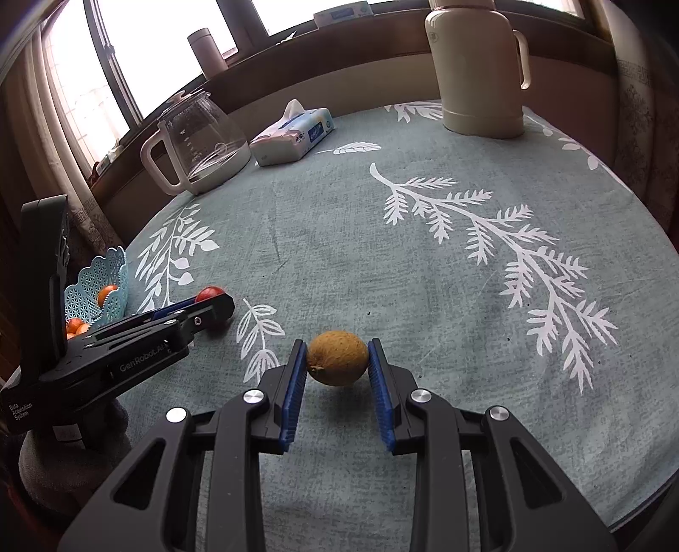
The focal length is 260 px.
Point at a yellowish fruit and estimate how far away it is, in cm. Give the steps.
Location: (335, 355)
Edges: (337, 330), (337, 386)
Span in the image = 386 - 330 = 56 px
True span ≈ 2.5 cm
Distance = focal length · true span / span in the image = 260 · 2.5 / 56 = 11.6 cm
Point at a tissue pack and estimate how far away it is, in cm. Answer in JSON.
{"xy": [300, 129], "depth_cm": 35.1}
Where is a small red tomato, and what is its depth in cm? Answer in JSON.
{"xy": [208, 292], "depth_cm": 18.1}
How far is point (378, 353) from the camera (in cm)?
10.6
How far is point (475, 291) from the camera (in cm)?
13.8
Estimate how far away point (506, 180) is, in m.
0.191
